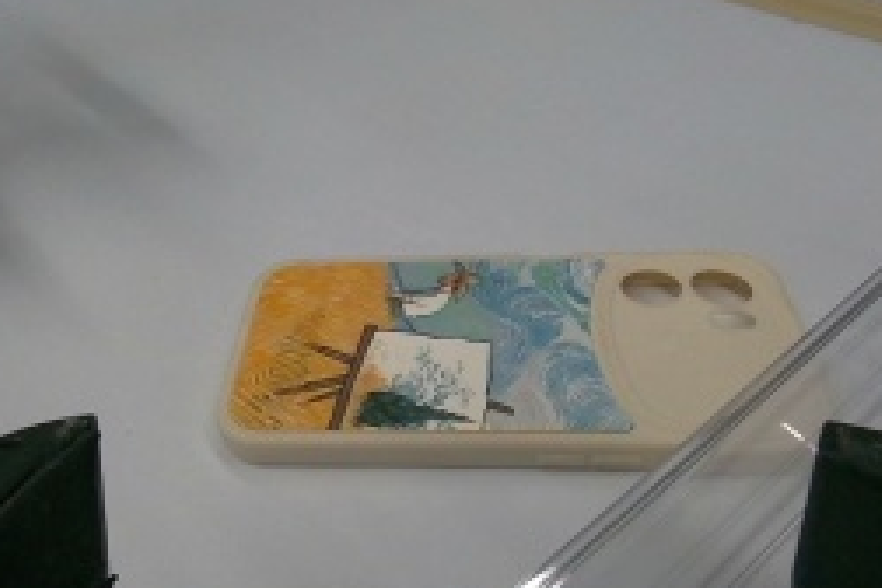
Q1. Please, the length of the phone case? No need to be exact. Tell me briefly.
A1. Roughly 0.15m at its longest.

